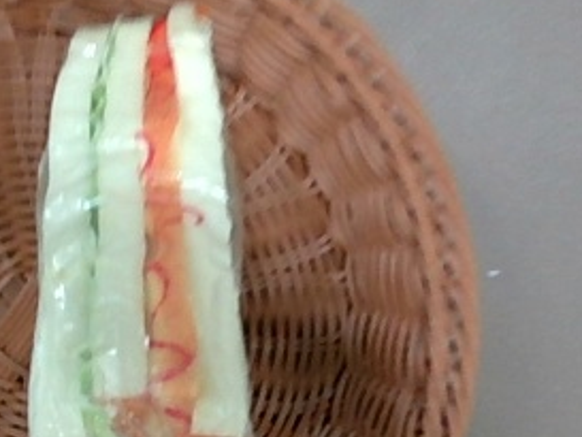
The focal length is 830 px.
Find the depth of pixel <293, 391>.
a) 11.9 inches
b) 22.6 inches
a
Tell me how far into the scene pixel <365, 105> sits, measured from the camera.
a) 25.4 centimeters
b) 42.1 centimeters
a
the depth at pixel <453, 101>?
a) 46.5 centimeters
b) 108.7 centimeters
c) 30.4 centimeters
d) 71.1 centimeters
c
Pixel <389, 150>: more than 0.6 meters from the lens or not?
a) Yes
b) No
b
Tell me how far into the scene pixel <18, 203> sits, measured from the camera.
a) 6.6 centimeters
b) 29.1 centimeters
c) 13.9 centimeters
b
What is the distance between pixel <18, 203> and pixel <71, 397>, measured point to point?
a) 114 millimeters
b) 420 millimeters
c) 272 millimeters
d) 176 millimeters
a
